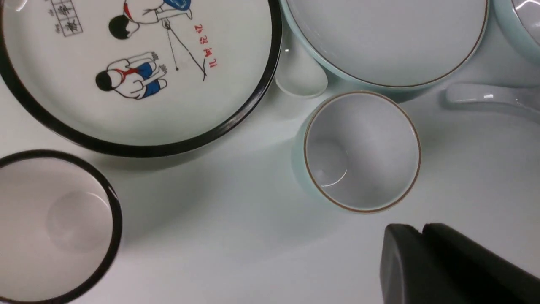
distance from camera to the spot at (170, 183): 11 inches.
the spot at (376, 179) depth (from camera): 10 inches.
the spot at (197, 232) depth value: 11 inches.
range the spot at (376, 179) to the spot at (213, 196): 5 inches.
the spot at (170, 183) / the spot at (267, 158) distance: 3 inches.
